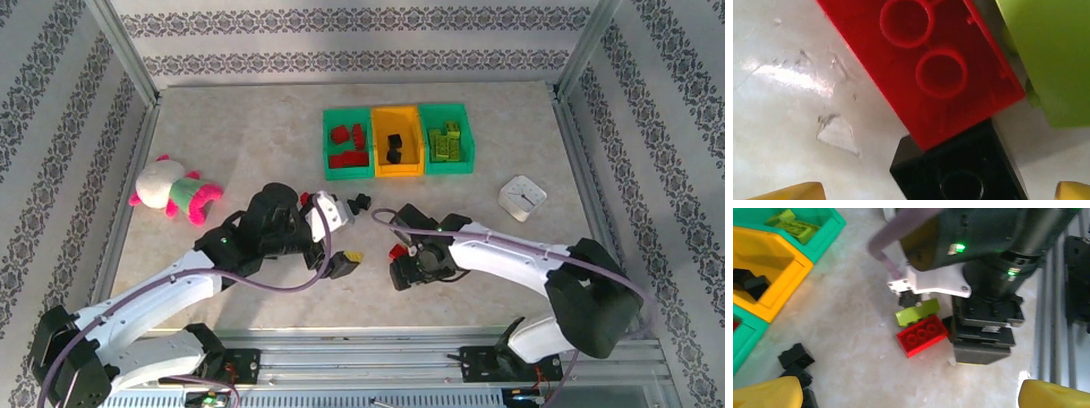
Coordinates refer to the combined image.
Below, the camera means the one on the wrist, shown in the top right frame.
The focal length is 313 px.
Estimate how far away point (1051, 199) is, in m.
0.114
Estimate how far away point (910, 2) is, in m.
0.079
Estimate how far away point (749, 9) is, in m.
0.100
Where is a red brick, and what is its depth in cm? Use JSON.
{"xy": [899, 17], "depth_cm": 8.0}
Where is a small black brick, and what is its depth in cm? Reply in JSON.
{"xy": [962, 190], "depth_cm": 9.0}
